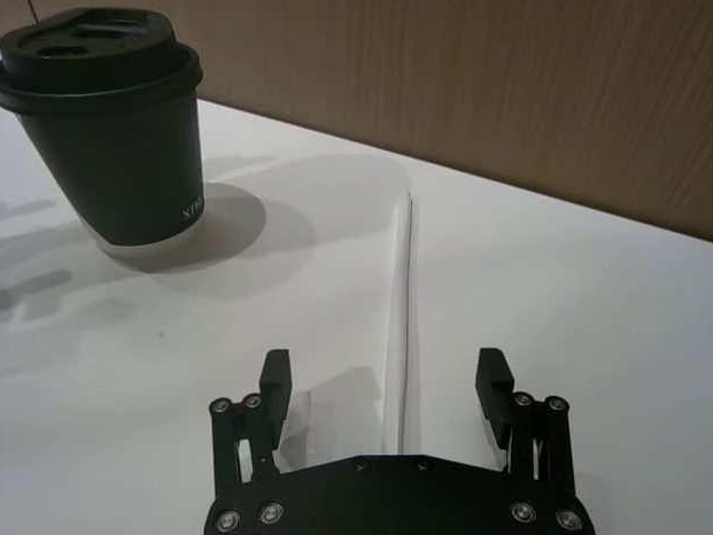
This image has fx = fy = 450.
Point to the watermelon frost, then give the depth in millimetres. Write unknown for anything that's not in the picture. unknown
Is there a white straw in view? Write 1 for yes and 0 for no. 1
